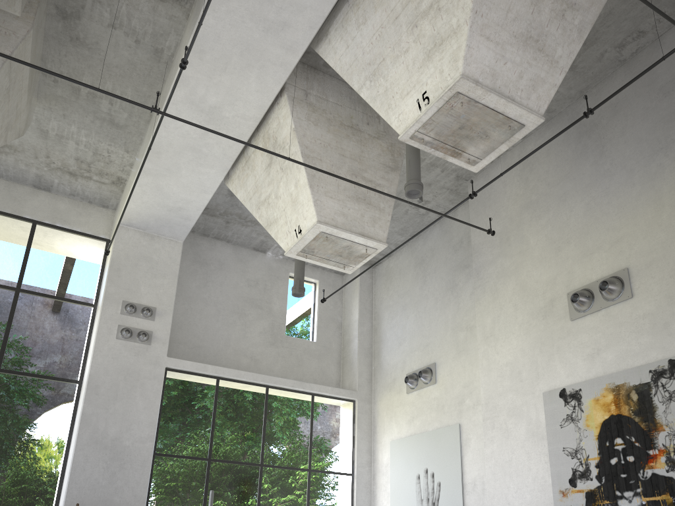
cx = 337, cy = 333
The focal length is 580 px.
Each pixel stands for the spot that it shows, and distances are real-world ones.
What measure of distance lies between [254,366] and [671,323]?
889 centimetres

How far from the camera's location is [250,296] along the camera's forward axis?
1419 centimetres

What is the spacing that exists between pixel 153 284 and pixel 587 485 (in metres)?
9.02

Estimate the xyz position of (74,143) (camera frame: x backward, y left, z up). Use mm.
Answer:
(-10993, 5000, 3600)

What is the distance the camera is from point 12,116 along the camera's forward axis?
8.09 m

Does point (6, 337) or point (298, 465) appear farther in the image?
point (298, 465)

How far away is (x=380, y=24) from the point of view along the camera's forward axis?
268 inches

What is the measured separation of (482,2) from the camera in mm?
5659

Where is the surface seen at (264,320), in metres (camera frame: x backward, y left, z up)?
(-14.17, 1.78, 0.32)

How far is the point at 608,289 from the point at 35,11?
8.31 metres

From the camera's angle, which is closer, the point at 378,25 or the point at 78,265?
the point at 378,25

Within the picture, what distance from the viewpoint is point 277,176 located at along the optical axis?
9093 millimetres

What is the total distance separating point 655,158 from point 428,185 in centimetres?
465

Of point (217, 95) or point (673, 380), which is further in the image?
point (217, 95)

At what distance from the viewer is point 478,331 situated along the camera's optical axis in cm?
1054

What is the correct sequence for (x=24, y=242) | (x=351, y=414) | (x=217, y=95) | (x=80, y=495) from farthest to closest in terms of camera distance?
(x=351, y=414)
(x=24, y=242)
(x=80, y=495)
(x=217, y=95)

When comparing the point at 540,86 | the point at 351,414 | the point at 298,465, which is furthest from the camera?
the point at 351,414

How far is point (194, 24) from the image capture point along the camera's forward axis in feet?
25.3

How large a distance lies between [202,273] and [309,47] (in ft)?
21.0

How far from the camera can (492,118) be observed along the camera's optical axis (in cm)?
631

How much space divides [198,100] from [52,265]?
2205 inches

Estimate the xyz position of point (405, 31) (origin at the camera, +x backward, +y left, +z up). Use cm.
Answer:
(-646, -76, 337)

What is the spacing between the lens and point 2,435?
2336cm
